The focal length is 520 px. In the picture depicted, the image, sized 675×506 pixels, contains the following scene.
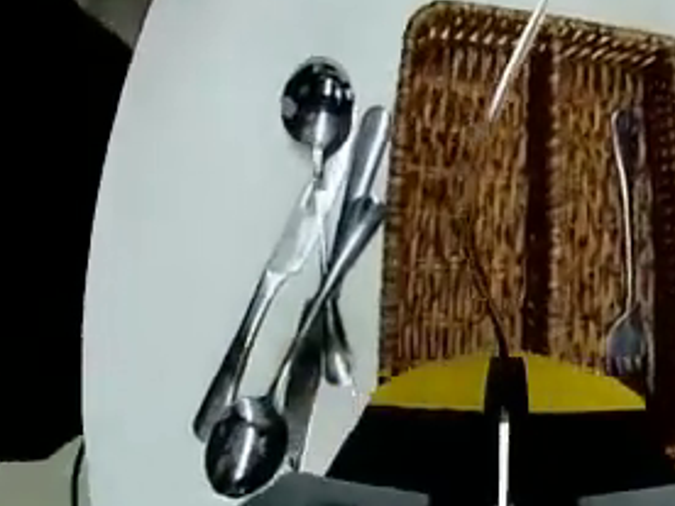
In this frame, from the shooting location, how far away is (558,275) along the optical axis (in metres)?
0.28

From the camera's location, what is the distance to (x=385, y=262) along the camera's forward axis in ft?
0.88

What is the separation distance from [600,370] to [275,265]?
20.5 cm

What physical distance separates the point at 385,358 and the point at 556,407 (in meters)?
0.19

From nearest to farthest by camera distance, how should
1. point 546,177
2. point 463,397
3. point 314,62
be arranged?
point 463,397 → point 546,177 → point 314,62

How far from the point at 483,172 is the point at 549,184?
0.04 m

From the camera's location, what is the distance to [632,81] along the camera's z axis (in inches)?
11.57

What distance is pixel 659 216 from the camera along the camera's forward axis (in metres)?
0.28

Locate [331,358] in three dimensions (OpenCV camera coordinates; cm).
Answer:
(-0.6, 6.2, 30.0)

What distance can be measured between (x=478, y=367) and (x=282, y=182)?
222mm

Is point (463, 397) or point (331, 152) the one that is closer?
point (463, 397)

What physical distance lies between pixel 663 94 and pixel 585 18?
0.297 feet

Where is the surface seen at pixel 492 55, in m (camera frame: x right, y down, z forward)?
(0.098, -0.127, 0.302)

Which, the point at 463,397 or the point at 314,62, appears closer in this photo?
the point at 463,397

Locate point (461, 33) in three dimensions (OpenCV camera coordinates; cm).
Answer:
(7.2, -13.4, 28.6)

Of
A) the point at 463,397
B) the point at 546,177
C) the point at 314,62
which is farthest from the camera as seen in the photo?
the point at 314,62

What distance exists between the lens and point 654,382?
0.27 m

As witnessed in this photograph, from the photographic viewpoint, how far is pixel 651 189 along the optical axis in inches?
11.20

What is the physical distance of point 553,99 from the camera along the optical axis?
0.27 m

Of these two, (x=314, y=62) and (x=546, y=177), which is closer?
(x=546, y=177)

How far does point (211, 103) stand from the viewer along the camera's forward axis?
31.9cm

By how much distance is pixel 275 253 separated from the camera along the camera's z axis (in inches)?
12.01

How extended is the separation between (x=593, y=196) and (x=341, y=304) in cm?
16.9
